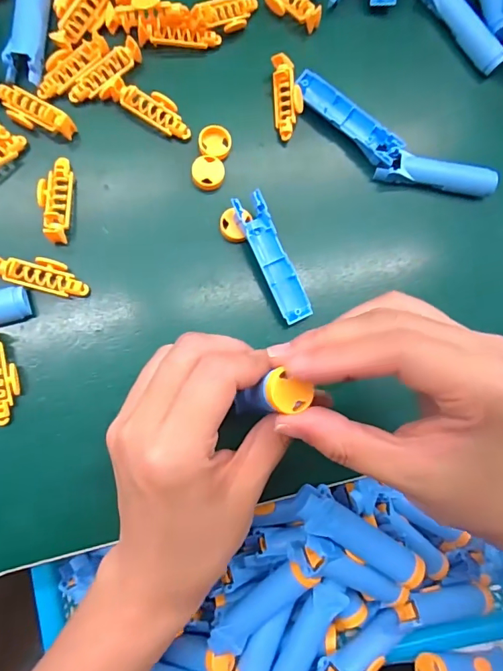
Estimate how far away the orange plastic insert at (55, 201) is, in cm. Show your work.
Edges: (60, 157), (51, 243)
Actual size ~ 4.8 cm
Size in pixels = sqrt((60 - 51)**2 + (243 - 157)**2) = 86 px
Focal length ~ 450 px
Distance from the camera = focal length * actual size / size in pixels = 450 * 4.8 / 86 = 25.1 cm
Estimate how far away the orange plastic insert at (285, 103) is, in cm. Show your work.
Edges: (282, 52), (287, 142)
Actual size ~ 5.5 cm
Size in pixels = sqrt((287 - 282)**2 + (142 - 52)**2) = 90 px
Distance from the camera = focal length * actual size / size in pixels = 450 * 5.5 / 90 = 27.5 cm
